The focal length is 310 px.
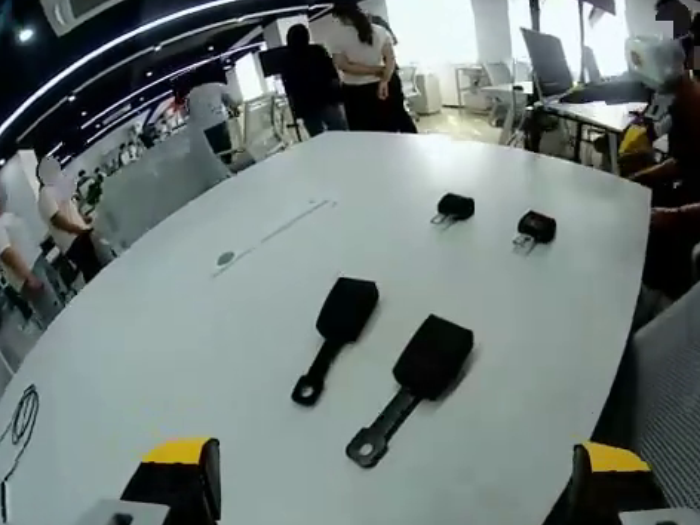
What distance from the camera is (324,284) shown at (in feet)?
1.663

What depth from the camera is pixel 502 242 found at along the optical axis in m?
0.469

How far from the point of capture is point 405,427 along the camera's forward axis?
274 mm

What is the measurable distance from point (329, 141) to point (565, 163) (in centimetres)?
110.1

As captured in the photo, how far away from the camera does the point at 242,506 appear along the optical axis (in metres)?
0.239

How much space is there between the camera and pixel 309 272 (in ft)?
1.797

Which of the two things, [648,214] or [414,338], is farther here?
[648,214]

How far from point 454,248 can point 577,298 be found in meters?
0.214

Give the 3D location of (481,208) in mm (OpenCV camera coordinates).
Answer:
(255, -111, 575)

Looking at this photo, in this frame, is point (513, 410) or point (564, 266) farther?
point (564, 266)

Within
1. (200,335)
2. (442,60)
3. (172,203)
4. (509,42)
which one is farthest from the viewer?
(442,60)

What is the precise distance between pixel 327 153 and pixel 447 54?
12.695ft

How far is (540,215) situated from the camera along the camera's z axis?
45.8 cm

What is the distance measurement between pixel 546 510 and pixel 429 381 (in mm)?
172

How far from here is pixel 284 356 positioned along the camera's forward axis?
1.314 ft

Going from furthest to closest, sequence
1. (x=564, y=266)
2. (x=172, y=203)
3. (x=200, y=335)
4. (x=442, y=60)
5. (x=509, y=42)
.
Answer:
1. (x=442, y=60)
2. (x=509, y=42)
3. (x=172, y=203)
4. (x=200, y=335)
5. (x=564, y=266)

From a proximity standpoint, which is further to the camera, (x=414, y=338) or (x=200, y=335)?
(x=200, y=335)

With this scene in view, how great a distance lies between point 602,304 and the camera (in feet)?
1.004

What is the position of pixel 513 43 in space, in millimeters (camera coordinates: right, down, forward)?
(2024, -3047, 3050)

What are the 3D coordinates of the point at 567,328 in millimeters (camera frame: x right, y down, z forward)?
(255, 74, 301)

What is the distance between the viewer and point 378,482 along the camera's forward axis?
0.234 metres

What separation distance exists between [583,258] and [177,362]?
67.5 cm

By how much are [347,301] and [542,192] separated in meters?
0.494
